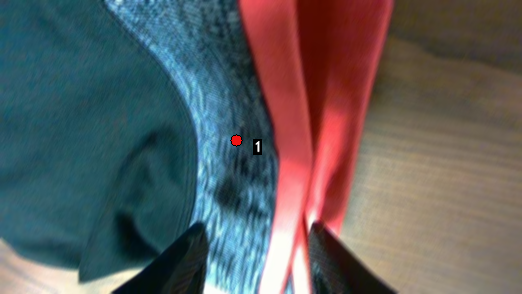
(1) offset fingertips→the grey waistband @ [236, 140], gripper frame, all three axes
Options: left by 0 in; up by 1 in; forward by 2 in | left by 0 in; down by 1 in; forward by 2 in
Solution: left by 0 in; up by 1 in; forward by 2 in
